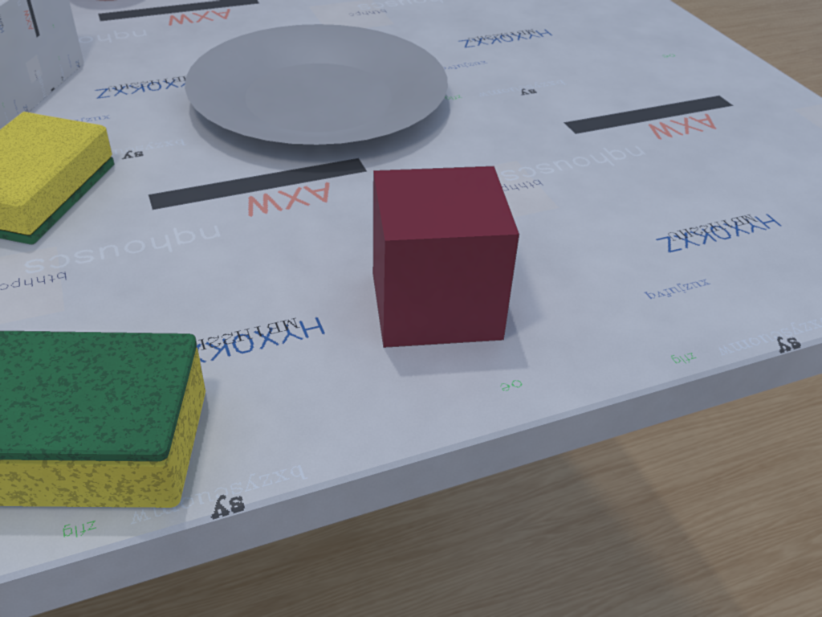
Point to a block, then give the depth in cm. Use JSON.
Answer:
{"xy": [442, 255], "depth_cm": 36.9}

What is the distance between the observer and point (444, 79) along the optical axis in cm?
57.9

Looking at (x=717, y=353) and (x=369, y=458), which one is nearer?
(x=369, y=458)

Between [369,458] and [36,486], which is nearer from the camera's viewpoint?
[36,486]

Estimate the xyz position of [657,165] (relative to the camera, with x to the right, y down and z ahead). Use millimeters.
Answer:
(159, -92, 536)

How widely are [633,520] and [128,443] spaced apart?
1.034m

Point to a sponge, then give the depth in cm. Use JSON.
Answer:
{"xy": [46, 171], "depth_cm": 45.7}

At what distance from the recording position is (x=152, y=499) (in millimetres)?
324

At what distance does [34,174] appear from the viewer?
0.454m

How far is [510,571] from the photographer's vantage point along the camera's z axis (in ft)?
3.756

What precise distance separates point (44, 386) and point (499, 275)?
0.197 meters

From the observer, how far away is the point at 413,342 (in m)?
0.403

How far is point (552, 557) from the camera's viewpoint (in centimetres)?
116.3

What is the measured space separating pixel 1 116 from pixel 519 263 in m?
0.344

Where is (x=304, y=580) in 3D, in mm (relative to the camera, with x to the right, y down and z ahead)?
(-143, 366, 1124)

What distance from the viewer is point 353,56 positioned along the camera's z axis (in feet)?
2.044

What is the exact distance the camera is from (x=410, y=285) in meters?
0.378

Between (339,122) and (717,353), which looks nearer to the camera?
(717,353)

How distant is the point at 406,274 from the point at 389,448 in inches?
3.05
